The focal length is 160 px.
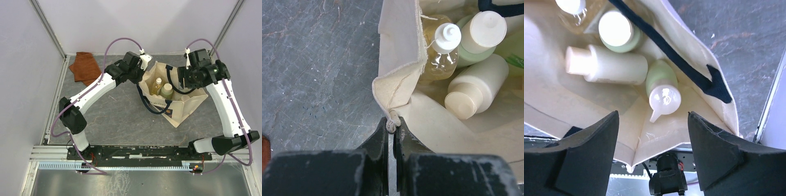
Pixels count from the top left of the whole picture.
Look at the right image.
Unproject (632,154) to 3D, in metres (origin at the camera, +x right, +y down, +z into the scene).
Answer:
(-0.033, 0.081, 0.233)

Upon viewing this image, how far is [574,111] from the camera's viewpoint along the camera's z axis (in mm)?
247

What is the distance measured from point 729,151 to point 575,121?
22.8 centimetres

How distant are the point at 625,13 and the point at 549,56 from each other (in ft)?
0.46

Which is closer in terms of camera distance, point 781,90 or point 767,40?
point 767,40

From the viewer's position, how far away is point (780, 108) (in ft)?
1.48

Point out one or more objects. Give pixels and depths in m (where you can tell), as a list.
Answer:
- spout cap [664, 99]: 0.233 m
- navy handle [687, 65]

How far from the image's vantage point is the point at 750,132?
468 mm

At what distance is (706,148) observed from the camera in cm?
9.5

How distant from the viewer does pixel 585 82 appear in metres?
0.29

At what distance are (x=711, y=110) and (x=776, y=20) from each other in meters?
0.31

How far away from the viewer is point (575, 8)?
0.20m

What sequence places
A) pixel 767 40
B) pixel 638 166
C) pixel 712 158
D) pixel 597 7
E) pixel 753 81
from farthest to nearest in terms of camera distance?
1. pixel 638 166
2. pixel 753 81
3. pixel 767 40
4. pixel 597 7
5. pixel 712 158

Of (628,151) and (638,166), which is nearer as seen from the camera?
(628,151)

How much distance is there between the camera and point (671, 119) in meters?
0.26

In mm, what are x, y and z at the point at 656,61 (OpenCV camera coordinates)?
(3, -81, 349)

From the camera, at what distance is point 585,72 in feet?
0.92

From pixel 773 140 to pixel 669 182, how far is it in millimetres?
355
